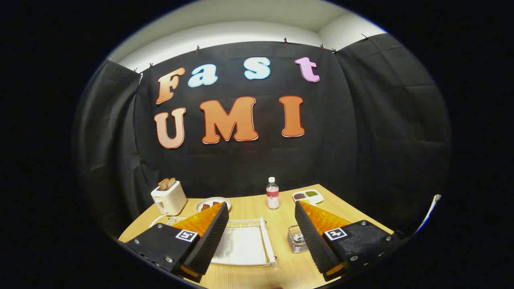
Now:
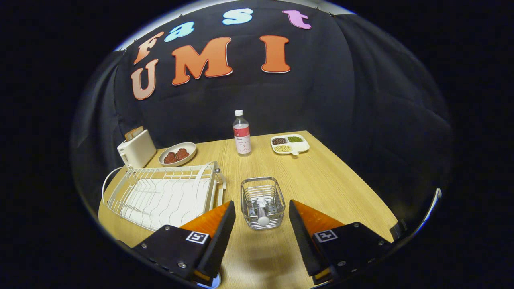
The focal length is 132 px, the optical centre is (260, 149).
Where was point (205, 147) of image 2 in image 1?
[237, 202]
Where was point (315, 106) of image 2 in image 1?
[325, 161]
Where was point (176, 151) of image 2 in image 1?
[210, 203]
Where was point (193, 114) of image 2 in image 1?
[222, 171]
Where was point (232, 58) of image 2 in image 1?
[257, 122]
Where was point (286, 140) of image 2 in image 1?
[304, 195]
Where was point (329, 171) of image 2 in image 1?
[340, 215]
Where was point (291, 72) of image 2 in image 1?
[305, 135]
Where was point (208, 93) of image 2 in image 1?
[236, 154]
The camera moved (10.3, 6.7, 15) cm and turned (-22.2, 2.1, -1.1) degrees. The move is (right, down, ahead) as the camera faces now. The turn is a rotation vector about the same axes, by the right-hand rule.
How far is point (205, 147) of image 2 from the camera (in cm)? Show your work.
Match in image 1: (237, 202)
Lens distortion: too large to triangulate
Estimated depth ~ 60.1 cm
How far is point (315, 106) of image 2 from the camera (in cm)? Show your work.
Match in image 1: (325, 161)
Lens distortion: too large to triangulate
Estimated depth ~ 68.6 cm
